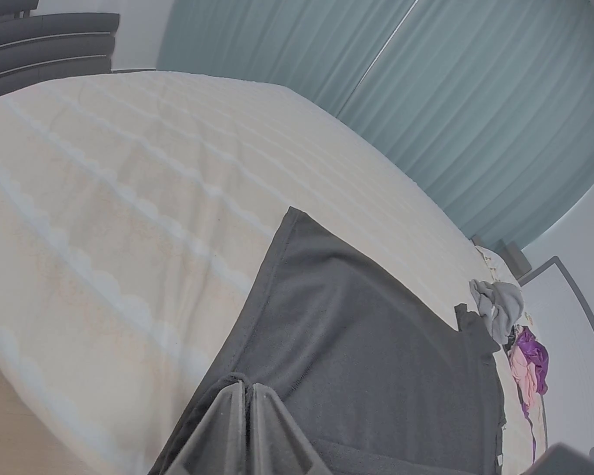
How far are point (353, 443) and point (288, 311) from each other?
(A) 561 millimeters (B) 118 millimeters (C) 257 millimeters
(B) 118 millimeters
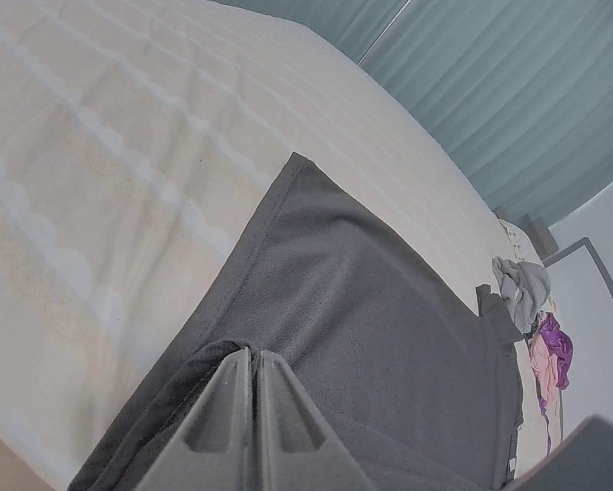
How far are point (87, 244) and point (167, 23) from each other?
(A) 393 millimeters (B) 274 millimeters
(A) 393 millimeters
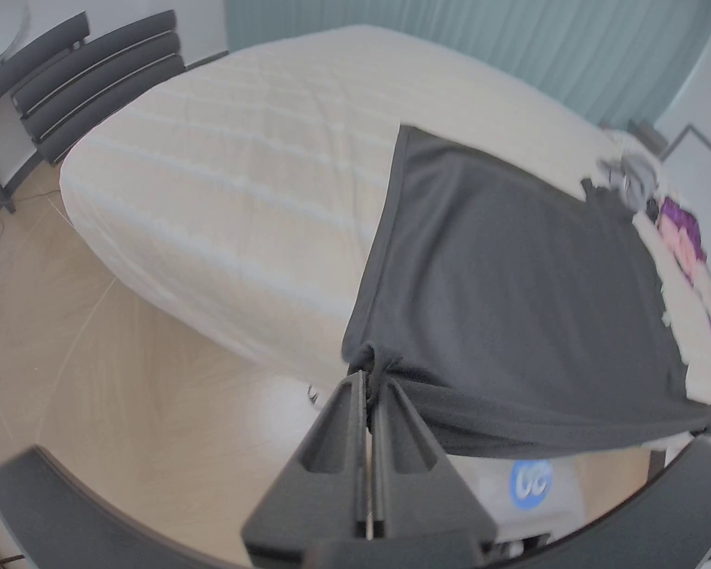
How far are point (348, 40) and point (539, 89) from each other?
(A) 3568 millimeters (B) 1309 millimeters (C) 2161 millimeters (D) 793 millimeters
(B) 1309 millimeters
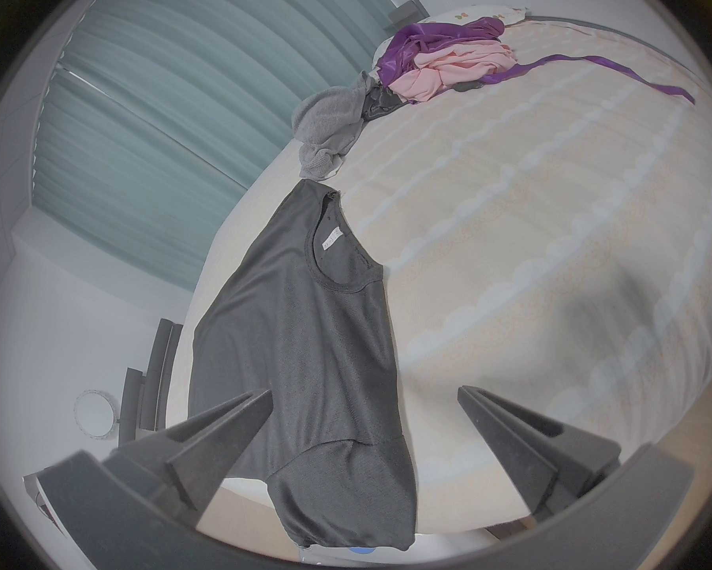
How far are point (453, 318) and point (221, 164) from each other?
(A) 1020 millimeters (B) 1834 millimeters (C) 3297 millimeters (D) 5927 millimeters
(B) 1834 millimeters
